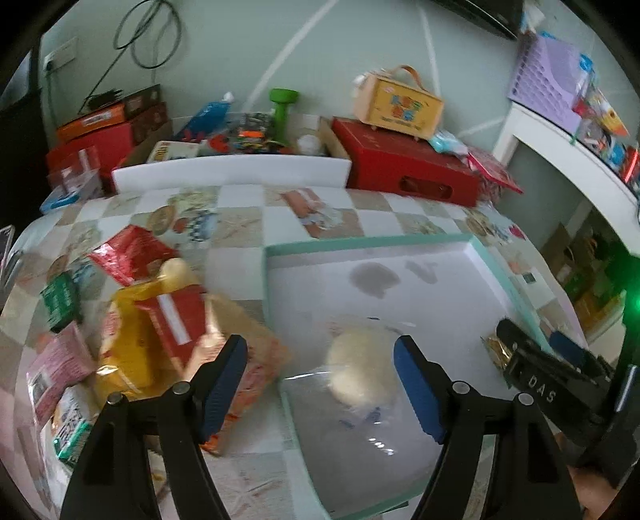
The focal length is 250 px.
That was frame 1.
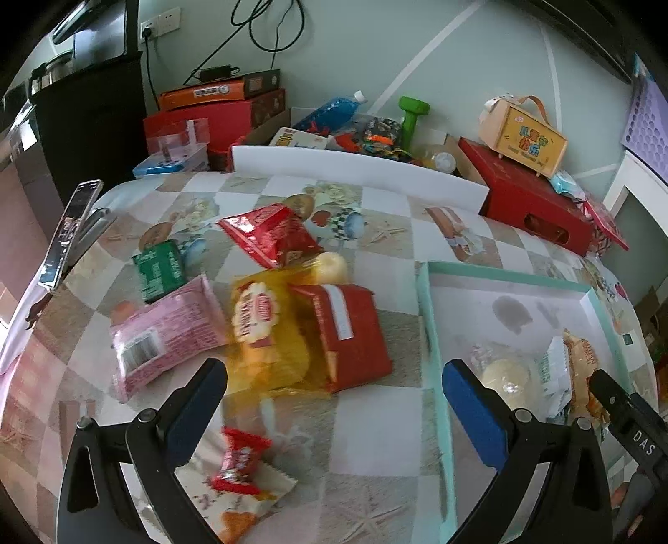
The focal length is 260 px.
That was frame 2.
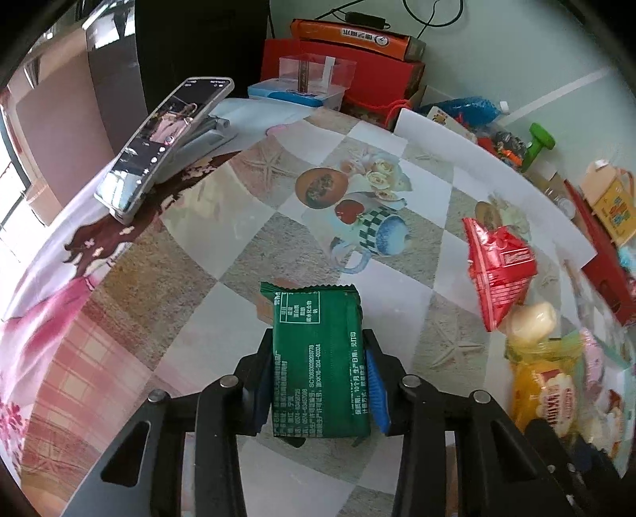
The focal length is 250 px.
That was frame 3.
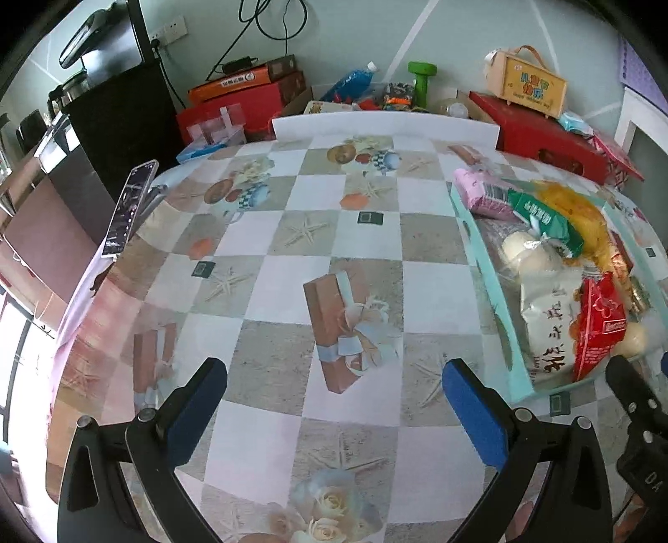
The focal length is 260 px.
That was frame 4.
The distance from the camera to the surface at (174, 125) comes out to 48.5 cm.
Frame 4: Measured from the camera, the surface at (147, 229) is 24.3 cm away.
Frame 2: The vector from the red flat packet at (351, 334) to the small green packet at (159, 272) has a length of 17.0 cm.
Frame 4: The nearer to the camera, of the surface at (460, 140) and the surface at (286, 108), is the surface at (460, 140).
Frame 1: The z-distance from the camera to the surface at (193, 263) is 23.3 cm.
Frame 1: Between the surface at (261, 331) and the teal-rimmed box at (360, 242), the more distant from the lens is the teal-rimmed box at (360, 242).
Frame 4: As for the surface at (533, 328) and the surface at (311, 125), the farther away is the surface at (311, 125).
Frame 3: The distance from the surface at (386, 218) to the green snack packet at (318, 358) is 12.9 cm.
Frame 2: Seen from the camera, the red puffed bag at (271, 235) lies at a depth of 19.0 cm.
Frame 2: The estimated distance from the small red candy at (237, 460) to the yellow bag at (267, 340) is 7.3 cm.
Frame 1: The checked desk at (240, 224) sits 27.5 cm from the camera.
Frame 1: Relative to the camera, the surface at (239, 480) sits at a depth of 12.0 cm.
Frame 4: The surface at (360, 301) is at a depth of 19.6 cm.
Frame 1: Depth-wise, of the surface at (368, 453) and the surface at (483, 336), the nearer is the surface at (368, 453).
